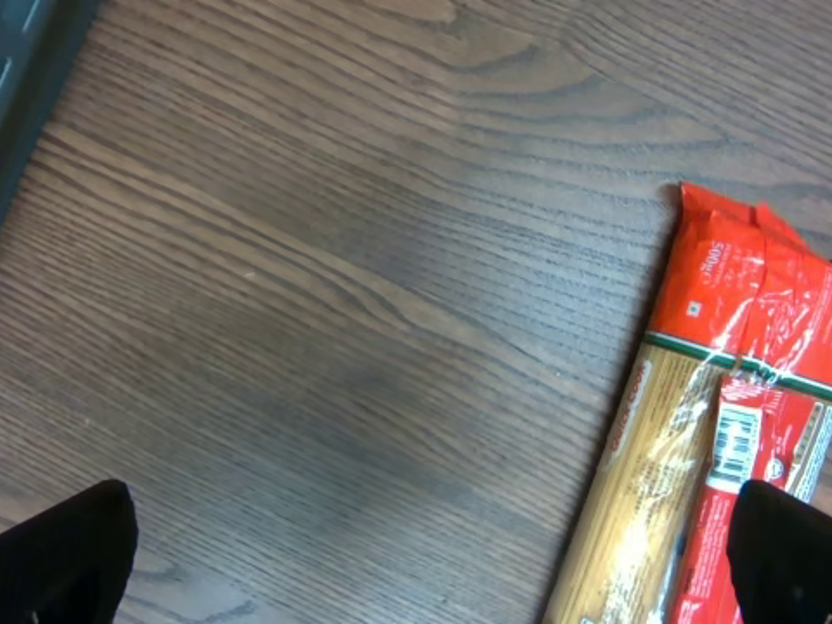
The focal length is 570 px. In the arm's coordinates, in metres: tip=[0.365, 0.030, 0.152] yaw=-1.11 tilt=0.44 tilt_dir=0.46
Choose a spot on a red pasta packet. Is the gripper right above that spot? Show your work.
Red pasta packet: at (805, 328)
Spot straight below the gripper: (423, 381)
Offset right in the picture ≈ 0.147 m
Offset up in the picture ≈ 0.026 m
Picture right, in the arm's axes = (cos(yaw), sin(yaw)) = (cos(-1.11), sin(-1.11)) = (0.445, -0.896)
Picture up, in the arm's axes = (-sin(yaw), cos(yaw)) = (0.896, 0.445)
Move = offset right × picture right + offset up × picture up = 0.147 × (0.445, -0.896) + 0.026 × (0.896, 0.445) = (0.089, -0.120) m
New position = tip + move = (0.365, 0.030) + (0.089, -0.120) = (0.454, -0.090) m
Length of the move = √(0.089² + (-0.120)²) = 0.149 m
Lined up (within 0.02 m)? 0.149 ≥ 0.02, so no
